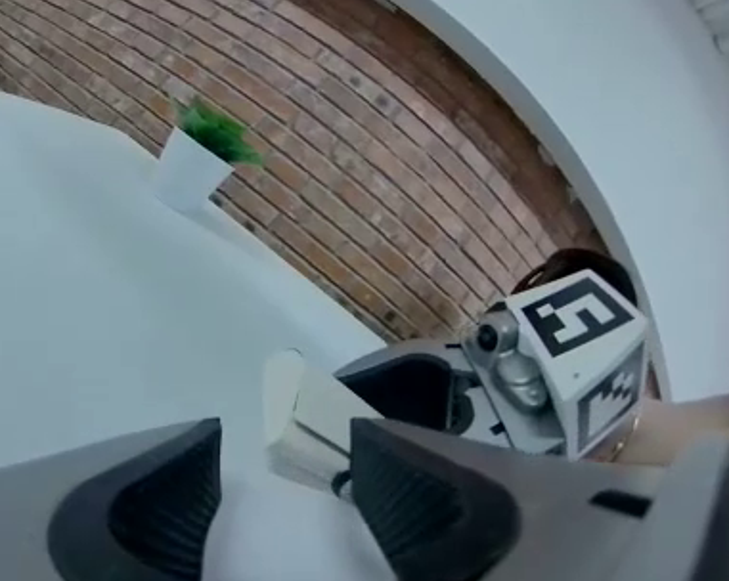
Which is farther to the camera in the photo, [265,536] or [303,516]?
[303,516]

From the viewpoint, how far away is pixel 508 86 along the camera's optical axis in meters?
0.64

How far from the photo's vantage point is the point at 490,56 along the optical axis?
0.58 m

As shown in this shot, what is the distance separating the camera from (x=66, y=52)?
42.5 cm

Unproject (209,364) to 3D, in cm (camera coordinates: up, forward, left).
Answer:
(-5.1, 17.2, 10.1)

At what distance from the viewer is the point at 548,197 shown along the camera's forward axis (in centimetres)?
84.3

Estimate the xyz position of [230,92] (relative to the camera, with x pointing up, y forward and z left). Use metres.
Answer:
(0.519, 0.597, 0.323)

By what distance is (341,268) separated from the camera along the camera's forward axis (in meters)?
0.78

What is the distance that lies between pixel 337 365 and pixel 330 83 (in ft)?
2.27

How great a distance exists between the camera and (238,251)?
413mm

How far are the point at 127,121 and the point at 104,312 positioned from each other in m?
0.81

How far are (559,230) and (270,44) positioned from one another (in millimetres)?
1009

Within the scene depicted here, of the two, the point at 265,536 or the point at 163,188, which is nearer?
the point at 265,536

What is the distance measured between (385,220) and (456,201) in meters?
0.21

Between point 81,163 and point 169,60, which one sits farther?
point 169,60

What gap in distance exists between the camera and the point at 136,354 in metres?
0.13

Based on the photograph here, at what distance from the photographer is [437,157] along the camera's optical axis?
0.75 metres
